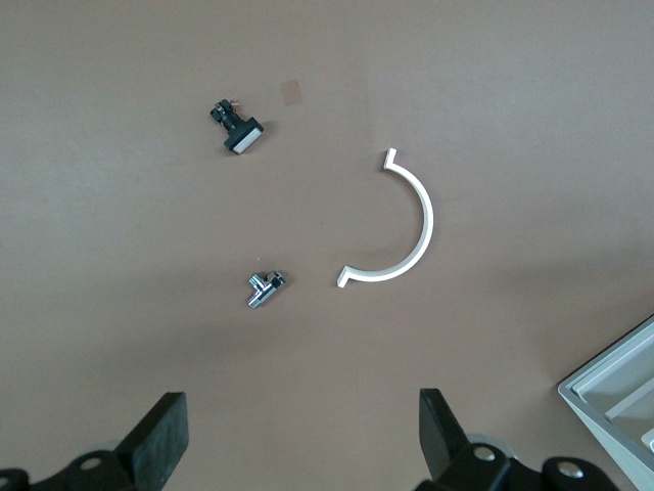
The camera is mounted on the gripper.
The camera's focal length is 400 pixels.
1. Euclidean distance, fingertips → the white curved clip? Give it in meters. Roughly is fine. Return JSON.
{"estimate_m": 0.38}
